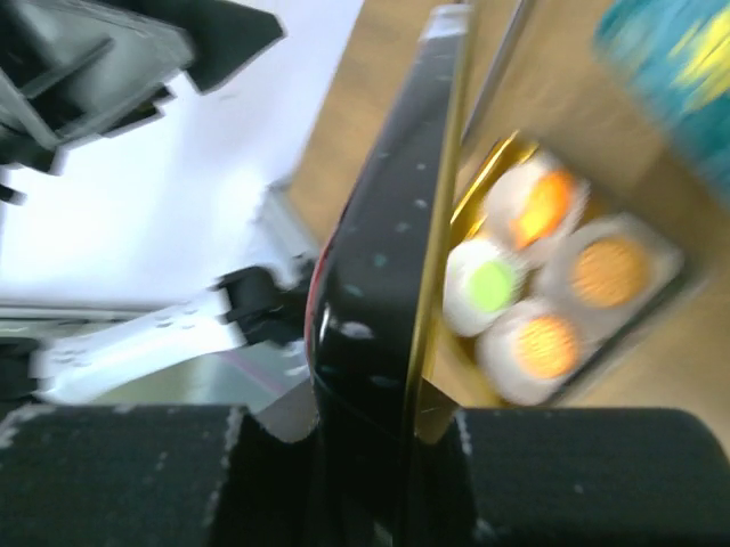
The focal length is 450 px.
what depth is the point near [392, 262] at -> 6.5 centimeters
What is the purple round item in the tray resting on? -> No round item there is purple; they're orange, green and brownish.
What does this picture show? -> A close-up robot's-eye view of a gripper with a dark, shiny, gold-edged object between its jaws, above a wooden-looking surface with a tray of small round items, and robotic equipment to the left.
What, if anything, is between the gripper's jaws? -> The gripper is holding a dark, glossy, flat-looking object with a gold edge.
